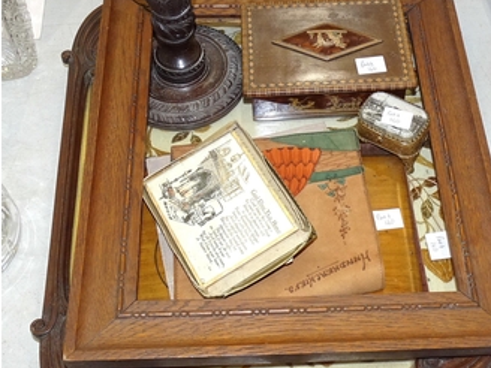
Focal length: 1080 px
(1) From the camera, how far is the wooden candlestick?
a. 6.1 feet b. 3.9 feet
Solution: b
(2) Range to the spot at pixel (324,160)?
a. 1.8 feet b. 8.4 feet c. 3.8 feet
Solution: c
(3) Depth estimate for the small metal trinket box at (394,126), please.
a. 7.7 feet b. 3.8 feet
Solution: b
(4) What's the camera depth reading for the spot at pixel (428,6)?
a. 4.2 feet b. 2.5 feet c. 7.0 feet
Solution: a
(5) Judging from the image, how far is the small metal trinket box at (394,126) from the spot at pixel (265,45)?
a. 0.3 feet b. 1.0 feet c. 0.6 feet d. 0.2 feet
Solution: c
(6) how about the spot at pixel (265,45), is it farther than 2 feet from the camera
a. No b. Yes
Solution: b
(7) If I'm looking through this camera, how far away is the spot at pixel (20,238)?
a. 7.7 feet b. 4.0 feet
Solution: b
